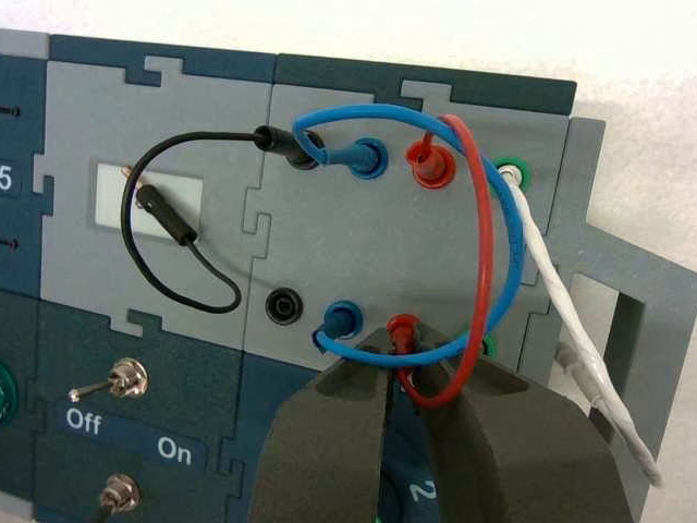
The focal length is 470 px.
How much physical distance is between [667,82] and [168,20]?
257mm

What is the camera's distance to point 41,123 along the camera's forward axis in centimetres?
19.5

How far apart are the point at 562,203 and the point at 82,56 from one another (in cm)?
18.7

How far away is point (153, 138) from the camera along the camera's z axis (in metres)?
0.181

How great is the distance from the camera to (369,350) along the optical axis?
0.113 meters

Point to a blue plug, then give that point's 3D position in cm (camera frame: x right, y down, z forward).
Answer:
[341,318], at (-0.2, 2.0, 16.1)

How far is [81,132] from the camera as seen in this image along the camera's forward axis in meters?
0.190

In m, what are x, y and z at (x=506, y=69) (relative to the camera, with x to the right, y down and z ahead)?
(0.076, -0.092, 0.217)

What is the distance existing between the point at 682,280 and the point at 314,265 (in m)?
0.117

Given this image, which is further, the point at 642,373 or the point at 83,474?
the point at 83,474

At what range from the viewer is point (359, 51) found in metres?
0.235

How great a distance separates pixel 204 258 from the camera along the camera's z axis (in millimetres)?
174

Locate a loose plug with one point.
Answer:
[164,216]

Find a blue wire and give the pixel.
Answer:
[374, 109]

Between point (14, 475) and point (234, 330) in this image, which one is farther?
point (14, 475)

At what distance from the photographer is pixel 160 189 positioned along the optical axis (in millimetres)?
182

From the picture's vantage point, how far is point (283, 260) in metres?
0.171

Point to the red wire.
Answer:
(486, 251)

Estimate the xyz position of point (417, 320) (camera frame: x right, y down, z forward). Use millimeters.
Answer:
(24, 20, 156)

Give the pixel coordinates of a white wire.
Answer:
(560, 295)

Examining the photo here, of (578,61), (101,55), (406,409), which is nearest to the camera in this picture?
(406,409)
